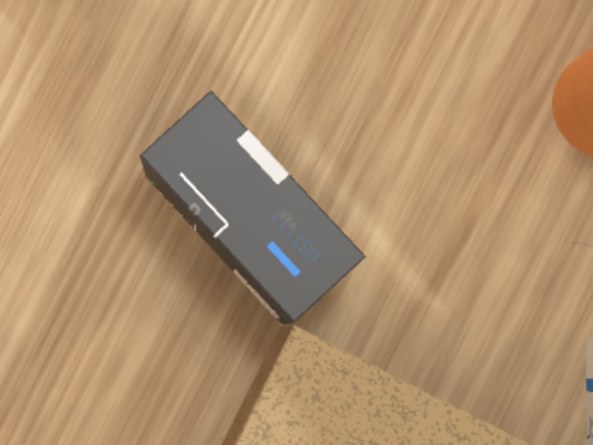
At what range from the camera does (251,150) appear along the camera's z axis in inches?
17.09

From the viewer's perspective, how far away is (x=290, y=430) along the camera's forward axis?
0.420 m

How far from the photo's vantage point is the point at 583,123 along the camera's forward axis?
0.483 metres

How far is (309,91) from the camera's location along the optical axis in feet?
1.648

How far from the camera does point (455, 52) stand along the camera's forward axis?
1.674 ft
